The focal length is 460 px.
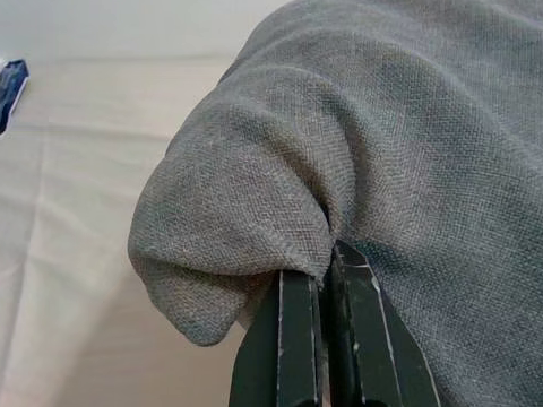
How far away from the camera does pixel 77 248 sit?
21.49 inches

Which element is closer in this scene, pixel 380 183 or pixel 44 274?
pixel 380 183

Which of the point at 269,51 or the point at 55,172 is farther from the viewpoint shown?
the point at 55,172

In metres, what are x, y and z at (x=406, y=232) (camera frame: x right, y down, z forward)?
(0.031, 0.006, 0.103)

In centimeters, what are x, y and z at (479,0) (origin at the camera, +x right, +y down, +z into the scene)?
(6.7, -6.6, 14.7)

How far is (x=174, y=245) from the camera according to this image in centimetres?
9.7

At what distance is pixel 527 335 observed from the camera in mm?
89

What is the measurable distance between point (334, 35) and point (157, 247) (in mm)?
82

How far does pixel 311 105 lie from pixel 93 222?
51.7 centimetres

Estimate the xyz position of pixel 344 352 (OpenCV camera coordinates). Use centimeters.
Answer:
(1.2, 2.4, 7.5)

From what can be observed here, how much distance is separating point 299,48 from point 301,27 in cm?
2.5

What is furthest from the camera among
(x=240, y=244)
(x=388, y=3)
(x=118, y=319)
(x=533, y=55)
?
(x=118, y=319)

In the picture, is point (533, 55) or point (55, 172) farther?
point (55, 172)

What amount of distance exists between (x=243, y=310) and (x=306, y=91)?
56mm

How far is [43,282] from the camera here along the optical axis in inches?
20.21

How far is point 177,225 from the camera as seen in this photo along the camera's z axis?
0.326ft

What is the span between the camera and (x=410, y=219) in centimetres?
10.4

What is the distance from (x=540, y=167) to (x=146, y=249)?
90mm

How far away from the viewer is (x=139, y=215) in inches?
4.29

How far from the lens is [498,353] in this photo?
91 mm

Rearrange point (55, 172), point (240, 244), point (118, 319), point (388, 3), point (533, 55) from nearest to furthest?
point (240, 244) → point (533, 55) → point (388, 3) → point (118, 319) → point (55, 172)

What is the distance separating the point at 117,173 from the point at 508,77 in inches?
23.05

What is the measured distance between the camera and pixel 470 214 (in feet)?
0.331
